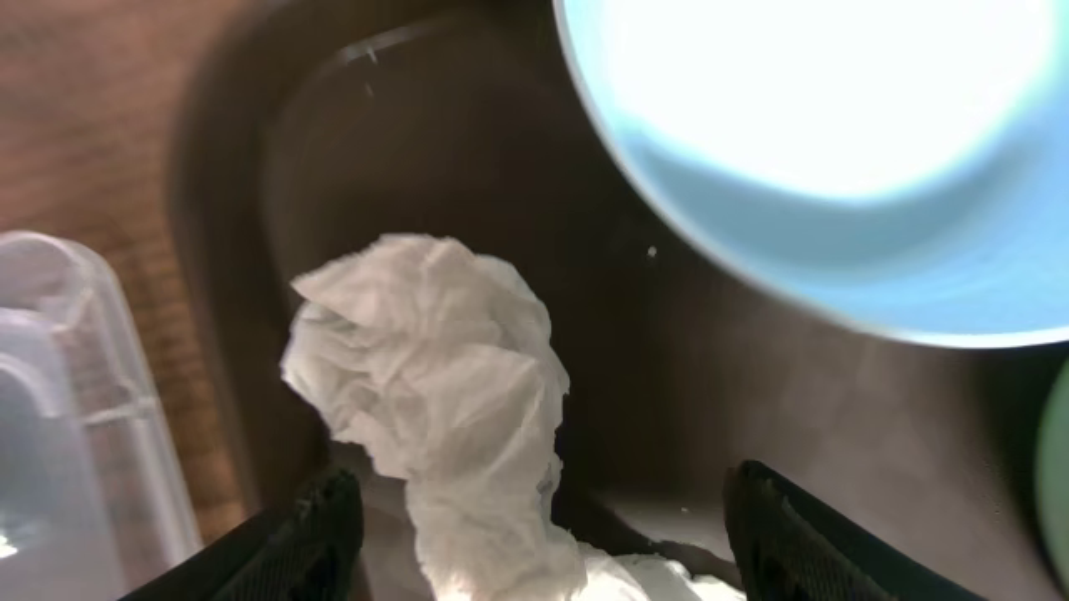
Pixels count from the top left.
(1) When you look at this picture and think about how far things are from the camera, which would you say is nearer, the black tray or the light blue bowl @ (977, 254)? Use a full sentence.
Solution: The nearer to the camera, of the black tray and the light blue bowl @ (977, 254), is the light blue bowl.
